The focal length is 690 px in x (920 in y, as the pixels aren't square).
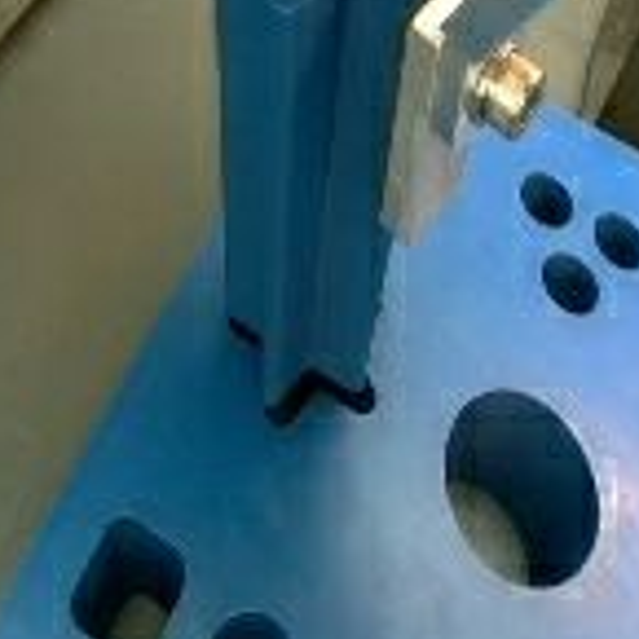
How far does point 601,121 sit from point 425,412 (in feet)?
0.484

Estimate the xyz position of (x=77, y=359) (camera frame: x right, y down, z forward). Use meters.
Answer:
(-0.086, 0.011, 0.243)

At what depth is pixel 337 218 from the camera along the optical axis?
14.4 cm

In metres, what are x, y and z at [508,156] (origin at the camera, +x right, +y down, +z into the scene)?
(0.067, -0.043, 0.244)

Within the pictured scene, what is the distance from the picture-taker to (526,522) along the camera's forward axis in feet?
0.762

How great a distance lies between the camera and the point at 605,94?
13.08 inches

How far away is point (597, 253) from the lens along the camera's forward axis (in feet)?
0.759

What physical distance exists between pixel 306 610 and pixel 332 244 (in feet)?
0.224

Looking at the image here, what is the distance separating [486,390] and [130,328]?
0.419 feet

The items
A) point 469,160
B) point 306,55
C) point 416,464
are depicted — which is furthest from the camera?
point 469,160

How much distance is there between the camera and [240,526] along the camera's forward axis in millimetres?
176

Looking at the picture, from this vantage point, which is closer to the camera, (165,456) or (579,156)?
(165,456)

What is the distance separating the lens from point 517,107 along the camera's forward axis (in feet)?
0.351

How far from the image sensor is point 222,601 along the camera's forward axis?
6.63 inches

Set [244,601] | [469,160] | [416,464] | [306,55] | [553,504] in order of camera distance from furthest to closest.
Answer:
[469,160]
[553,504]
[416,464]
[244,601]
[306,55]

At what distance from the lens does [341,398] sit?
0.662 ft

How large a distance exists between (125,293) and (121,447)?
0.282 ft

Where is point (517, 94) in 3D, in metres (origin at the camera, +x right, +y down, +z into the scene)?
(0.031, -0.026, 0.107)

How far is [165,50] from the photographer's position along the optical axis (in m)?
0.313

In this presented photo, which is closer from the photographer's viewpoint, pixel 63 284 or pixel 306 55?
pixel 306 55

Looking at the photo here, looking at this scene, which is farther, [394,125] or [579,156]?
[579,156]

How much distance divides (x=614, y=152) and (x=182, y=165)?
16.8 cm

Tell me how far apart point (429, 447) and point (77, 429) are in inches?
4.68
